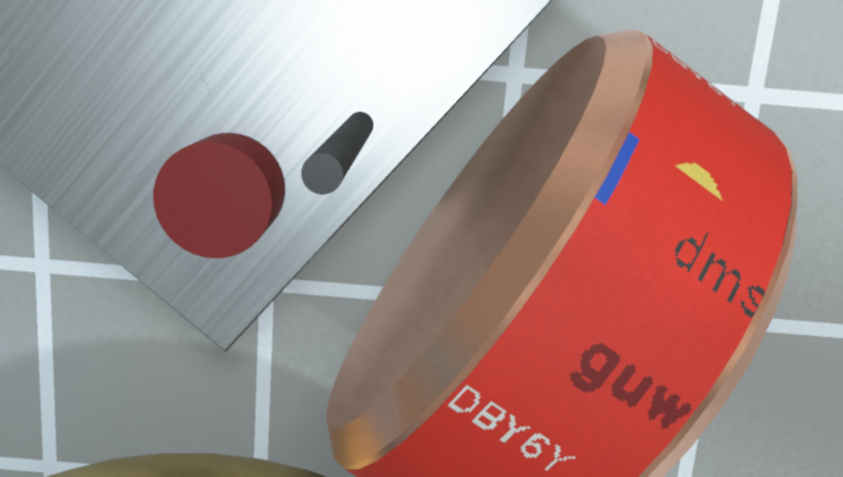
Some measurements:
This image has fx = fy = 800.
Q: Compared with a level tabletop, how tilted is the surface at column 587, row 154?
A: 55 deg
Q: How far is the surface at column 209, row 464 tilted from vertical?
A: 10 deg
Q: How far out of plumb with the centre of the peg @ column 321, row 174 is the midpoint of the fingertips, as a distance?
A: 32mm
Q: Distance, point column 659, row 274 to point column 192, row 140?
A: 103mm
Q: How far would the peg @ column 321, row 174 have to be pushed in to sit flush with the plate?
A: 58mm
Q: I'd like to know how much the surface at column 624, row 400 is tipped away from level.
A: 6 deg
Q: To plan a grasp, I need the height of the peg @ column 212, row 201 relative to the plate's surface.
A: 15mm
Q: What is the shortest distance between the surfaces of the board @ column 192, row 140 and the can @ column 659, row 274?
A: 8mm
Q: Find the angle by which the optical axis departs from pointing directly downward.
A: 14 deg
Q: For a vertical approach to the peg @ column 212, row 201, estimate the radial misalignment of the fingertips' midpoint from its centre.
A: 45mm
